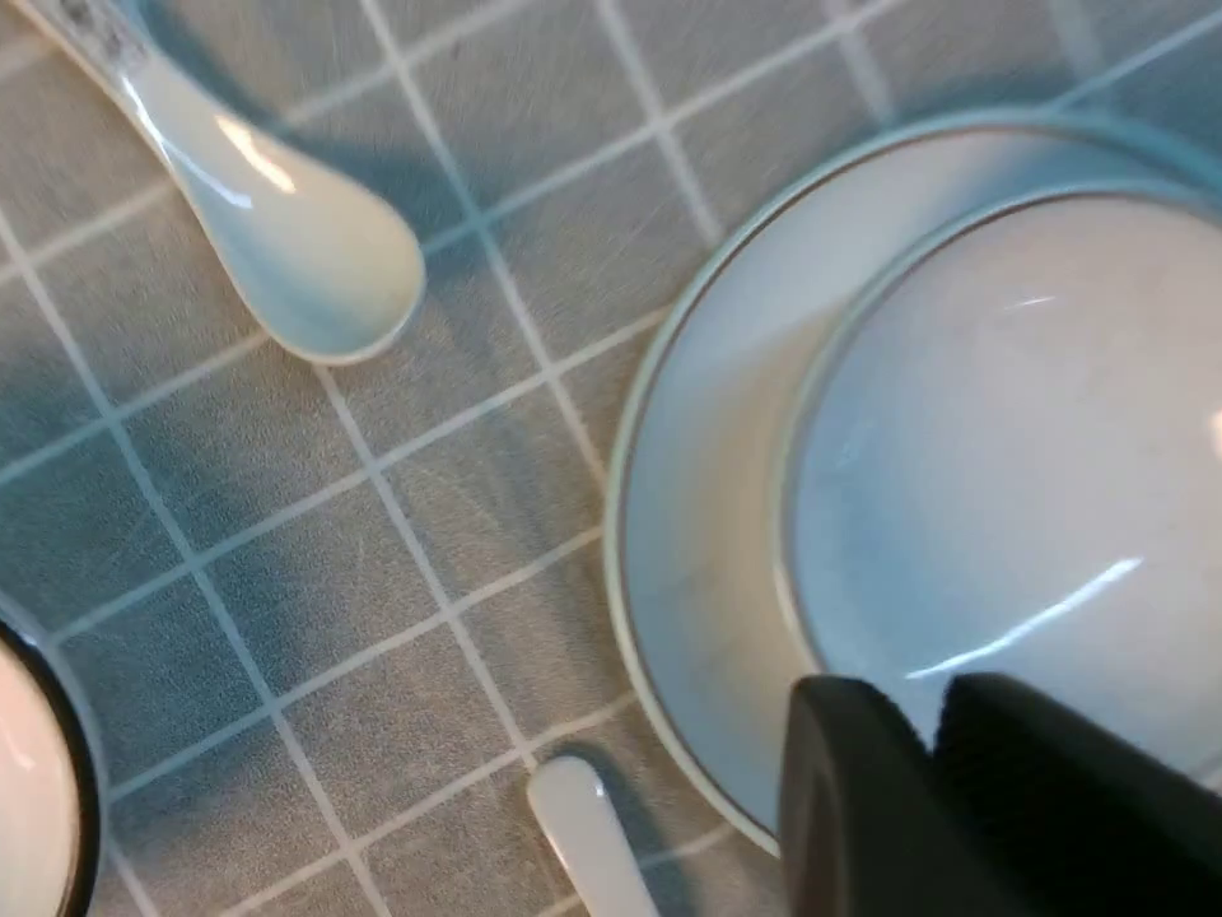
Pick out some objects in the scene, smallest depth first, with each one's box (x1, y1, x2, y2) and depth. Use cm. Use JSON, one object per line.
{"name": "white ceramic spoon", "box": [14, 0, 425, 364], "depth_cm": 25.8}
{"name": "white utensil handle", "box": [527, 757, 658, 917], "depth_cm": 28.3}

